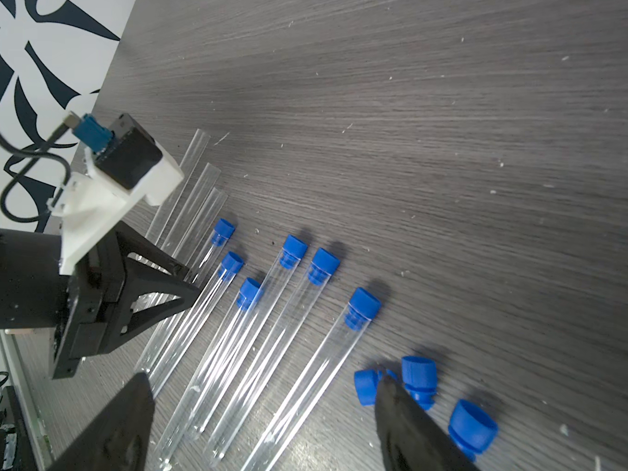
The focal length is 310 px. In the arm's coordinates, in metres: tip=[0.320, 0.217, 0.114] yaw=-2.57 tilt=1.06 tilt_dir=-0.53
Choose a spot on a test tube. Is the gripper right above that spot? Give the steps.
Test tube: pixel (323, 265)
Going straight down, the gripper lands at: (392, 377)
Error right in the picture ≈ -0.030 m
Error up in the picture ≈ 0.060 m
Picture right, in the arm's axes = (cos(yaw), sin(yaw)) = (cos(-2.57), sin(-2.57)) = (-0.841, -0.541)
Picture up, in the arm's axes = (-sin(yaw), cos(yaw)) = (0.541, -0.841)
Move = error right · picture right + error up · picture up = -0.030 · (-0.841, -0.541) + 0.060 · (0.541, -0.841) = (0.058, -0.034) m
Target = tip + move = (0.320, 0.217) + (0.058, -0.034) = (0.378, 0.183) m
Distance to move = √(0.058² + (-0.034)²) = 0.067 m
Lined up (within 0.02 m)? 0.067 ≥ 0.02, so no
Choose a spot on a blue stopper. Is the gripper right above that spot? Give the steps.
Blue stopper: pixel (471, 425)
Going straight down, the gripper lands at: (392, 377)
Error right in the picture ≈ 0.036 m
Error up in the picture ≈ -0.015 m
Picture right, in the arm's axes = (cos(yaw), sin(yaw)) = (cos(-2.57), sin(-2.57)) = (-0.841, -0.541)
Picture up, in the arm's axes = (-sin(yaw), cos(yaw)) = (0.541, -0.841)
Move = error right · picture right + error up · picture up = 0.036 · (-0.841, -0.541) + (-0.015) · (0.541, -0.841) = (-0.038, -0.007) m
Target = tip + move = (0.320, 0.217) + (-0.038, -0.007) = (0.282, 0.210) m
Distance to move = √((-0.038)² + (-0.007)²) = 0.039 m
Lined up (within 0.02 m)? 0.039 ≥ 0.02, so no
